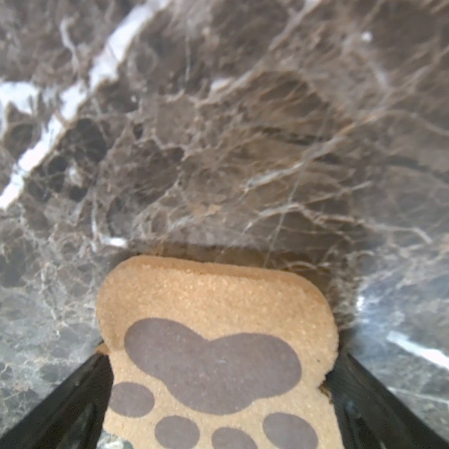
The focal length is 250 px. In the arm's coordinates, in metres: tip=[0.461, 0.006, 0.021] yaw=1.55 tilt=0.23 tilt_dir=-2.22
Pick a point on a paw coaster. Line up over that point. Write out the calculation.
Paw coaster: pixel (221, 337)
Where the gripper would land: (216, 366)
Error right in the image: about 0.002 m
Error up in the image: about 0.013 m
Image right, in the arm's axes = (cos(yaw), sin(yaw)) = (cos(1.55), sin(1.55)) = (0.021, 1.000)
Image up, in the arm's axes = (-sin(yaw), cos(yaw)) = (-1.000, 0.021)
Move = error right * image right + error up * image up = 0.002 * (0.021, 1.000) + 0.013 * (-1.000, 0.021) = (-0.013, 0.002) m
New position = tip + move = (0.461, 0.006) + (-0.013, 0.002) = (0.448, 0.008) m
Distance to move = sqrt((-0.013)^2 + 0.002^2) = 0.013 m
Already lined up (within 0.02 m)? 0.013 < 0.02, so yes
